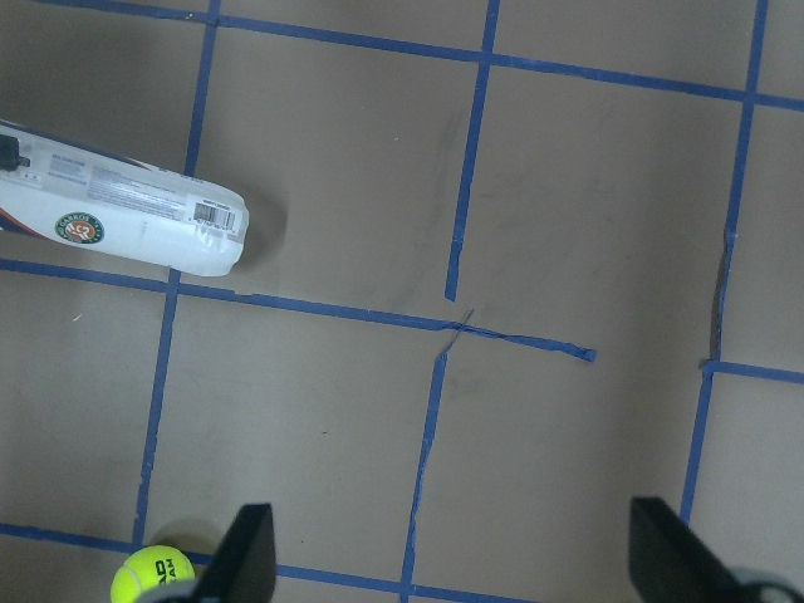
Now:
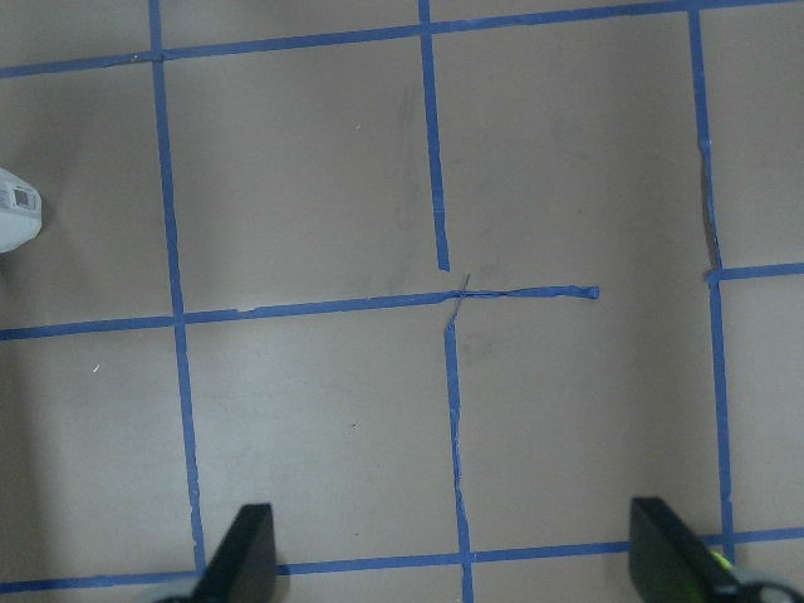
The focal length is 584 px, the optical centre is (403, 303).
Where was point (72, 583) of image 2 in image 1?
[2, 529]
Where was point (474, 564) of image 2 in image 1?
[412, 597]
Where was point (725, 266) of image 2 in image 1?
[722, 359]
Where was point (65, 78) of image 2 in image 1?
[114, 20]
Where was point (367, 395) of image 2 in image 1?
[344, 405]
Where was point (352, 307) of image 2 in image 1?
[349, 315]
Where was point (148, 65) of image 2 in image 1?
[201, 27]
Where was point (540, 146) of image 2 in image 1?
[571, 200]
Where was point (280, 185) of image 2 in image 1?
[306, 177]
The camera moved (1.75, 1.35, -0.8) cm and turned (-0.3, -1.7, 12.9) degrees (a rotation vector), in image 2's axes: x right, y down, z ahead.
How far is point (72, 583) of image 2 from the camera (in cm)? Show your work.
Match in image 1: (2, 529)
Lens distortion: small
With the camera's turn undone = (2, 529) rotated by (0.3, 1.7, -12.9) degrees = (86, 602)
Disparity in y = 602 − 583 = 19 px
Pixels from centre = 602 − 303 = 299 px
Depth = (focal length × move down − pixels from centre × move ahead) ÷ disparity = (584 × 1.35 − 299 × (-0.8)) ÷ 19 = (788.4 − (-239.2)) ÷ 19 = 1027.6 ÷ 19 = 54.1 cm
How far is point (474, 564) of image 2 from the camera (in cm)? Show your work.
Match in image 1: (412, 597)
Lens distortion: small
With the camera's turn undone = (412, 597) rotated by (0.3, 1.7, -12.9) degrees = (494, 583)
Disparity in x = 494 − 474 = 20 px
Pixels from centre = 494 − 403 = 91 px
Depth = (focal length × move right − pixels from centre × move ahead) ÷ disparity = (584 × 1.75 − 91 × (-0.8)) ÷ 20 = (1022 − (-72.8)) ÷ 20 = 1094.8 ÷ 20 = 54.7 cm
